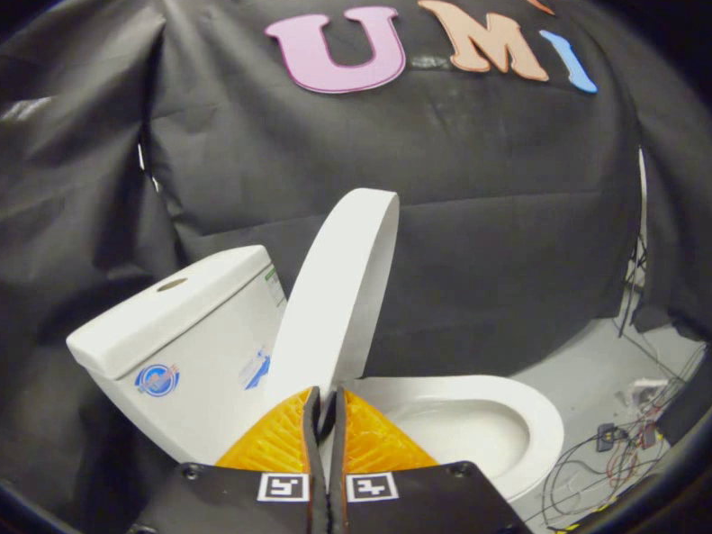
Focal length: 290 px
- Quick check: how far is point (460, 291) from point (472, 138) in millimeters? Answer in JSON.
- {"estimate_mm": 367}
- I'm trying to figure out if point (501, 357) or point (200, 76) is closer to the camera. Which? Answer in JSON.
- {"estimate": "point (200, 76)"}
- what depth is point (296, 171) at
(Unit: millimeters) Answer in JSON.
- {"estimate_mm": 497}
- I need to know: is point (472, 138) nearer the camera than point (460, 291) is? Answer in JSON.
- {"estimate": true}
